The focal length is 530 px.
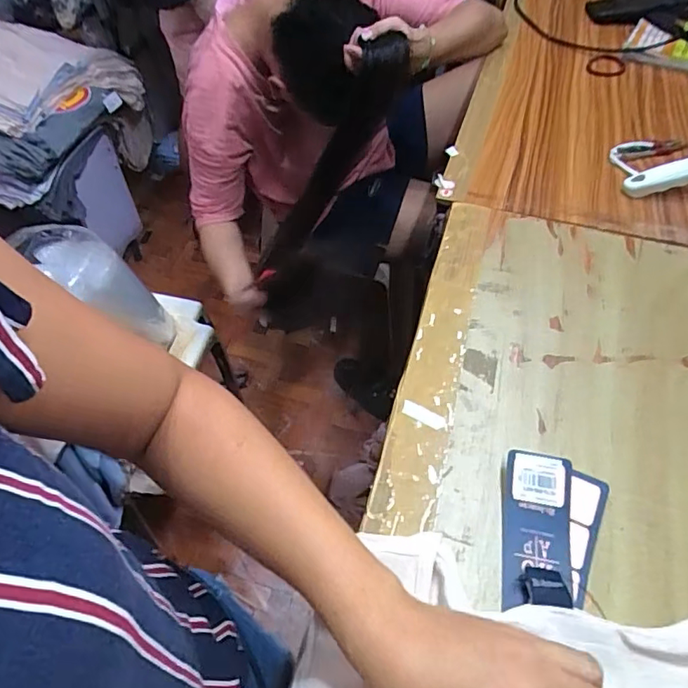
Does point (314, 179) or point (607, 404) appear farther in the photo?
point (314, 179)

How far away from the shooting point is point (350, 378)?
1435 mm

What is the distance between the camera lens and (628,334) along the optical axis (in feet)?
1.56

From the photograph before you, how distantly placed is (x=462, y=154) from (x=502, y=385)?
1.140 feet

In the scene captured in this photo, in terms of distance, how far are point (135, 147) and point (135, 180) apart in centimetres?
12.4

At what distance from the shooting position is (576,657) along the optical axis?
0.27 m

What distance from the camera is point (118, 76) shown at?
1462mm

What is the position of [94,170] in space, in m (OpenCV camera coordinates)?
(-0.726, -0.506, 1.494)

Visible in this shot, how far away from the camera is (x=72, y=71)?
1381 millimetres

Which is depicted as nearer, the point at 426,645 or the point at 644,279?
the point at 426,645

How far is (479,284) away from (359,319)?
0.99 meters

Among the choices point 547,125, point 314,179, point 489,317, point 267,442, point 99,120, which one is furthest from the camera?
point 99,120

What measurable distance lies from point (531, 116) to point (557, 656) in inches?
25.90

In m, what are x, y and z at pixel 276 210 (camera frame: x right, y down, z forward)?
(-0.145, -0.290, 1.124)

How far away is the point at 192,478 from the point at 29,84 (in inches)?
55.63

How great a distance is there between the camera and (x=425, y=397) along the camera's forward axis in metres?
0.44

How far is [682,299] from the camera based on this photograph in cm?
49.5

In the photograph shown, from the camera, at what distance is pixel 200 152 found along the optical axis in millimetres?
889

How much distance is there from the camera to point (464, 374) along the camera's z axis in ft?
1.48

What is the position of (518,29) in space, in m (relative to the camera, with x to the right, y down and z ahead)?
(0.300, -0.543, 0.882)

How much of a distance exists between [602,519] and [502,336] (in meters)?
0.16

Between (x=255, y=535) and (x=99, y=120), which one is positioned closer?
(x=255, y=535)

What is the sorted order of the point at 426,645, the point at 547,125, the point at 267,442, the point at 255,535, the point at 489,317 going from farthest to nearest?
the point at 547,125, the point at 489,317, the point at 267,442, the point at 255,535, the point at 426,645
